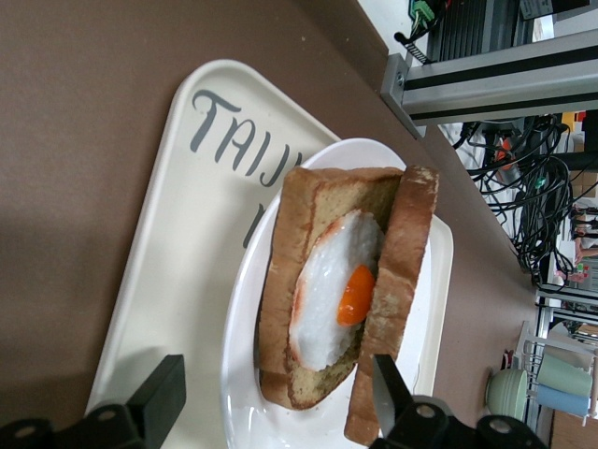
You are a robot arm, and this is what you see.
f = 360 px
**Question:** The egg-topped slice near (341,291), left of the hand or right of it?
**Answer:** Right.

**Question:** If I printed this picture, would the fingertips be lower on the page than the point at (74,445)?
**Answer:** No.

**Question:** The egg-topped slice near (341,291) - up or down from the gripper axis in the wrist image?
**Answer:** Up.

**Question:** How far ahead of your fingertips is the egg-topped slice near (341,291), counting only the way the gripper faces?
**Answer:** Approximately 21 millimeters.

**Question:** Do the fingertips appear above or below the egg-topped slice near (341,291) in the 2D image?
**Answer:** Below.

